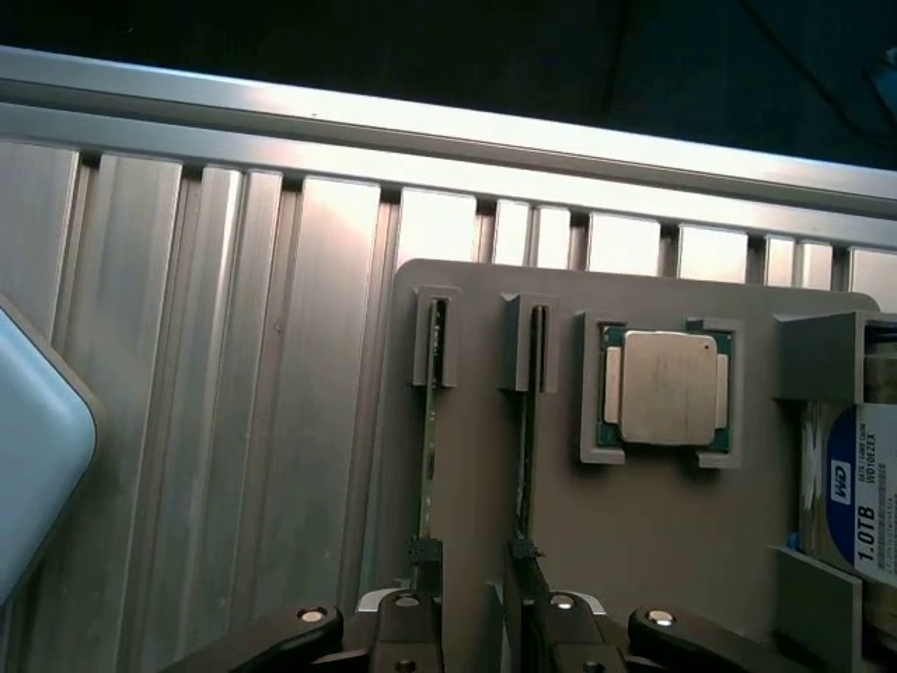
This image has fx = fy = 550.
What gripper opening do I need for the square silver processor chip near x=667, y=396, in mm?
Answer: I'd estimate 37 millimetres.
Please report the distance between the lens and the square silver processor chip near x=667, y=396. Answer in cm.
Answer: Somewhere near 20.9 centimetres.
